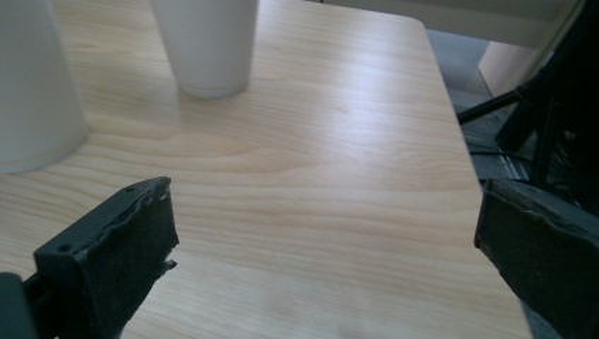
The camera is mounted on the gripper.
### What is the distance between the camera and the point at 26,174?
~17 cm

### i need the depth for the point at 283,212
~17 cm

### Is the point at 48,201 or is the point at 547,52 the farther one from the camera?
the point at 547,52

